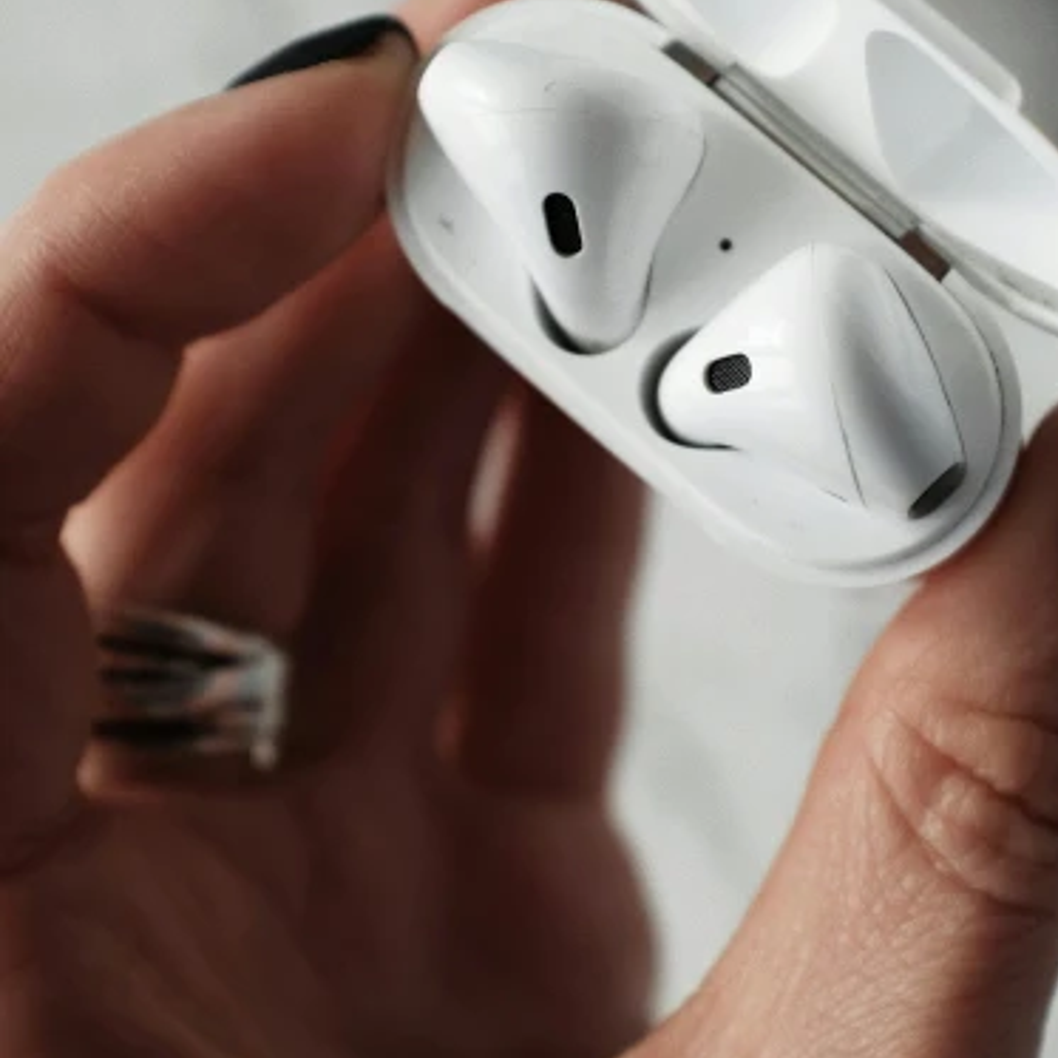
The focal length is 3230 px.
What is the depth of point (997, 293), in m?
0.204
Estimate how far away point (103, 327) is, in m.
0.215
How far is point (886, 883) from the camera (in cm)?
19.7
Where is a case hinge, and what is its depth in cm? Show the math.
Pixel: (812, 154)
Edge pixels: (670, 41), (948, 268)
Apparent size = √((948 - 670)² + (268 - 41)²) = 359 px
True size ≈ 2.3 cm
Depth = focal length · true size / apparent size = 3230 · 2.3 / 359 = 20.7 cm
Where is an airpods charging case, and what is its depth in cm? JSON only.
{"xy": [832, 126], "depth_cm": 20.5}
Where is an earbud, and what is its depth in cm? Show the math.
Pixel: (568, 171)
Edge pixels: (477, 41), (648, 296)
Apparent size = √((648 - 477)² + (296 - 41)²) = 307 px
True size ≈ 1.8 cm
Depth = focal length · true size / apparent size = 3230 · 1.8 / 307 = 18.9 cm
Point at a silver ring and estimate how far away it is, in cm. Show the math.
Pixel: (188, 687)
Edge pixels: (100, 659), (287, 719)
Apparent size = √((287 - 100)² + (719 - 659)²) = 196 px
True size ≈ 1.5 cm
Depth = focal length · true size / apparent size = 3230 · 1.5 / 196 = 24.7 cm
